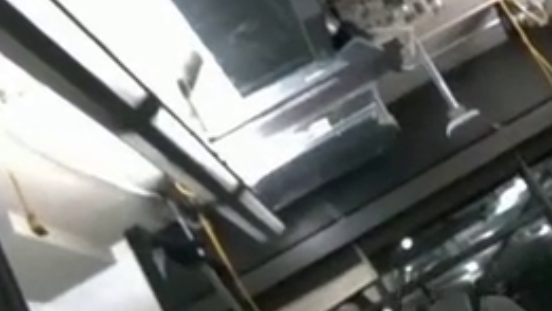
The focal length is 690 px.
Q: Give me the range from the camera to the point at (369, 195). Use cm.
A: 494.5 cm.
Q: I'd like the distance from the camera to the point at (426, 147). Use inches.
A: 193.6 in.
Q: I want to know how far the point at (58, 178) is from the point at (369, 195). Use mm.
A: 2185 mm.
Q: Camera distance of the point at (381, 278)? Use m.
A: 4.789 m.
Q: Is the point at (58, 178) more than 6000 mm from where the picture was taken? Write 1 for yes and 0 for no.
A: 0
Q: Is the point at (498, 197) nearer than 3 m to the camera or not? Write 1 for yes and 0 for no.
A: 0
